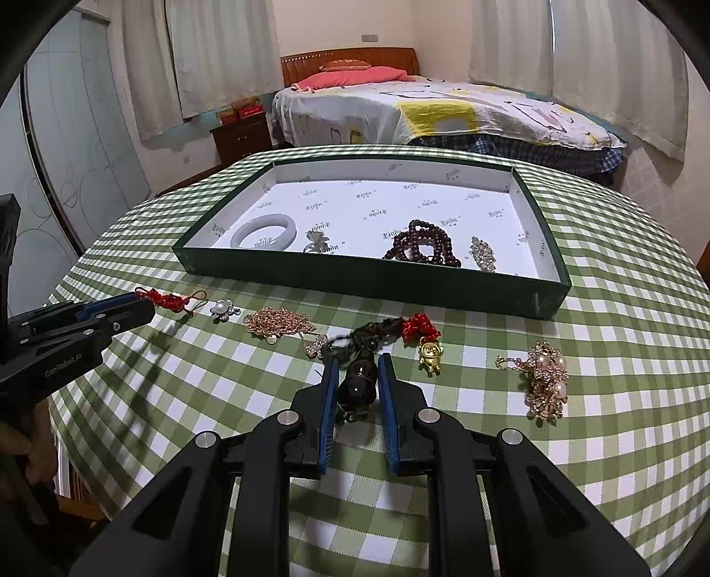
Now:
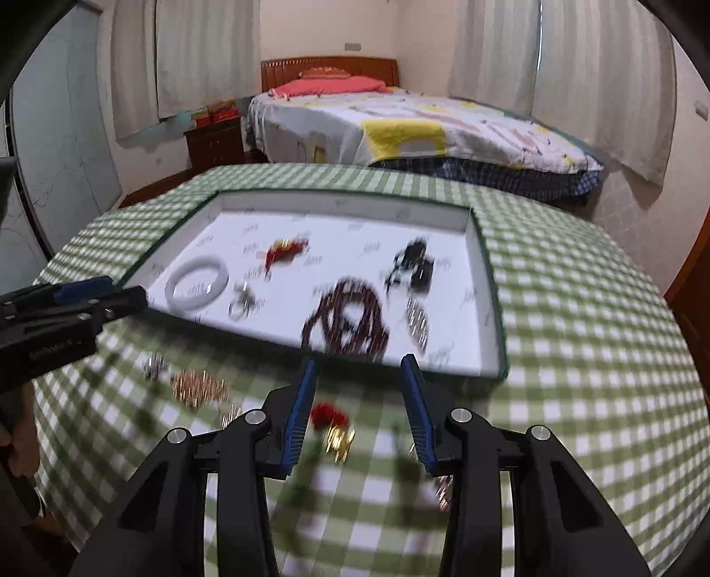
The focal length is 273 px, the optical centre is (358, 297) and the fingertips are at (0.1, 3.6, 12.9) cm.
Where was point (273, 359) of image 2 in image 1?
[356, 291]
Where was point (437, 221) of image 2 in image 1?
[483, 182]
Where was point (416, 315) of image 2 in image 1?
[480, 250]
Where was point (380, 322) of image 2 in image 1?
[451, 254]
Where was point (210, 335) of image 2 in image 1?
[287, 274]
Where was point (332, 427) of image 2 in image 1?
[422, 343]
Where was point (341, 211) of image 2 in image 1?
[392, 177]
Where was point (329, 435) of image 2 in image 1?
[419, 351]
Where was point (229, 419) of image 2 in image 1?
[313, 347]
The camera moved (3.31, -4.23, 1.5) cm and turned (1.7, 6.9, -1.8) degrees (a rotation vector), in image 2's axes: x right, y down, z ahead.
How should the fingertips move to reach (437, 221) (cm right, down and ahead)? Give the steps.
In image 1: (483, 182)
Lens distortion: too large to triangulate
Depth ≈ 29.2 cm
Right of the camera ≈ 9.0 cm
Down from the camera ≈ -8.6 cm
From the fingertips = (right, down, depth) - fingertips = (9.0, -8.6, 29.2) - (0.1, 3.6, 12.9) = (8.9, -12.2, 16.3) cm
Would the fingertips close on that exact spot? no
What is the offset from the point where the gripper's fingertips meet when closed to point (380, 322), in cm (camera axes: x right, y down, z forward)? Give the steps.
In image 1: (451, 254)
Lens distortion: small
With the camera's turn undone = (451, 254) rotated by (-1.7, -6.9, 1.8) degrees = (416, 266)
Parallax in y = 266 - 322 = -56 px
Pixels from centre = 266 - 297 = -31 px
Depth = (focal length * move down - pixels from centre * move ahead) / parallax = (273 * (-4.23) - (-31) * 1.5) / (-56) = (-1154.79 - (-46.5)) / (-56) = -1108.29 / (-56) = 19.8 cm
Right of the camera = (x - centre x) * depth / focal length = (380 - 358) * 19.8 / 273 = 1.6 cm
Down from the camera = (y - centre y) * depth / focal length = (322 - 297) * 19.8 / 273 = 1.8 cm
From the fingertips = (right, down, depth) - fingertips = (1.6, 1.8, 19.8) - (0.1, 3.6, 12.9) = (1.5, -1.8, 6.9) cm
Would the fingertips close on that exact spot? no
